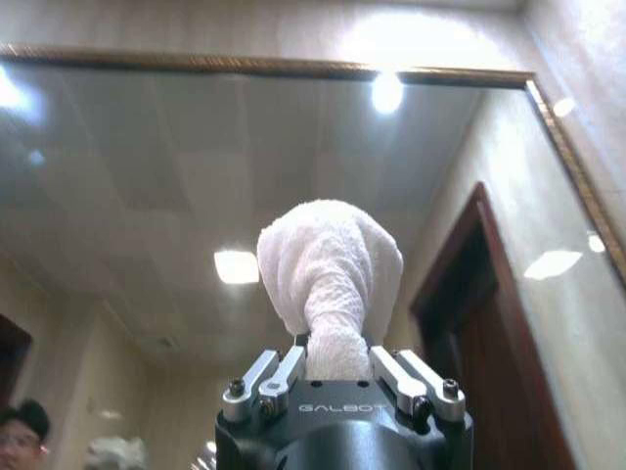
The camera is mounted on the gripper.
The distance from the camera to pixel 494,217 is 107.9 centimetres.
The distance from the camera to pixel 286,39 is 72.8 centimetres.
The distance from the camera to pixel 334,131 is 120.2 centimetres.
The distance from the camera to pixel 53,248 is 161.5 centimetres.
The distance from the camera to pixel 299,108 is 112.5 centimetres.
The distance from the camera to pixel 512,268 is 100.4 centimetres.
